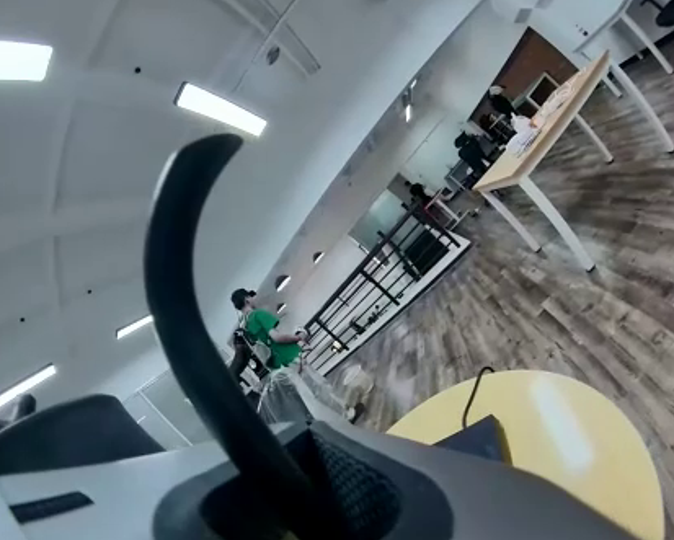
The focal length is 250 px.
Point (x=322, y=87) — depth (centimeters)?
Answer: Around 328.3 centimeters.
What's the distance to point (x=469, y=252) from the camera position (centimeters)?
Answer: Around 321.0 centimeters.
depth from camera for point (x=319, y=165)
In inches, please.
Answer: Around 142.3 inches.
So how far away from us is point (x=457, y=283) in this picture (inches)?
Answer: Around 111.1 inches.
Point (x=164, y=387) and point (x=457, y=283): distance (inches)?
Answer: Around 189.8 inches.
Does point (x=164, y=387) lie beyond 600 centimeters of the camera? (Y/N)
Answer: N.
